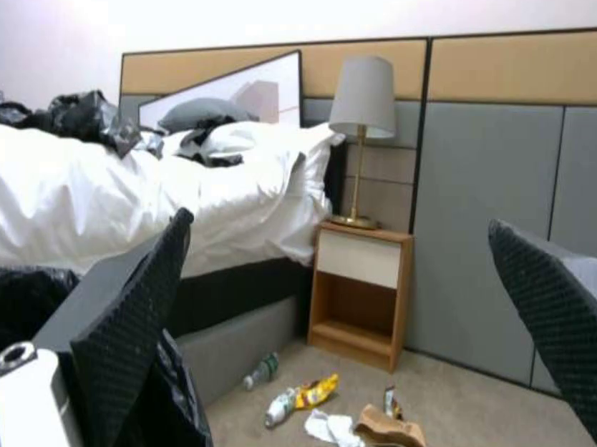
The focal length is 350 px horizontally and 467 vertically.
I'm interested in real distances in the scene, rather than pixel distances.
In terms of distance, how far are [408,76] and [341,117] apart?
1.285 feet

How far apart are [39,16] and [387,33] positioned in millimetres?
2968

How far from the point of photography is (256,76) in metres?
1.885

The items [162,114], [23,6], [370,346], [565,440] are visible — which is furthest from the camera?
[23,6]

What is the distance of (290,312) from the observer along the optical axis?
145.9 centimetres

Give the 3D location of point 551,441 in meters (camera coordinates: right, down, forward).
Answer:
(0.789, 0.511, 1.030)

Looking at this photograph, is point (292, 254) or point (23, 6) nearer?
point (292, 254)

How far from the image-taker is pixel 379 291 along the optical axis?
1.631m

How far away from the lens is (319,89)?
1800 mm

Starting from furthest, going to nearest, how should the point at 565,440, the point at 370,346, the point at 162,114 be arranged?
the point at 162,114 > the point at 370,346 > the point at 565,440

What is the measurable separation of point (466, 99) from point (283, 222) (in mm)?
899

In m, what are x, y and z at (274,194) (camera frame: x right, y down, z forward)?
(-0.079, -0.071, 1.169)

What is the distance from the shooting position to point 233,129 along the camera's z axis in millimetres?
1315

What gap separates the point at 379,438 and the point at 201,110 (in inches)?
56.31

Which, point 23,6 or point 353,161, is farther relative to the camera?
point 23,6

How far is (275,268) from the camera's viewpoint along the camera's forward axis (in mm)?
1315

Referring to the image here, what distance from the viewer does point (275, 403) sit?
0.990 m

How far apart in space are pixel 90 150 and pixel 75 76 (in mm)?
2655

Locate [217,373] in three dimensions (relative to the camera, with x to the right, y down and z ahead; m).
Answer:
(-0.240, 0.335, 1.037)

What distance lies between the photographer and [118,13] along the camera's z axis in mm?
2585

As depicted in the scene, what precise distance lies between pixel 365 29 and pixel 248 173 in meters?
1.028

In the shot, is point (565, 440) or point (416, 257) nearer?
point (565, 440)

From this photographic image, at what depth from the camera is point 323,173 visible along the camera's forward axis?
5.309ft
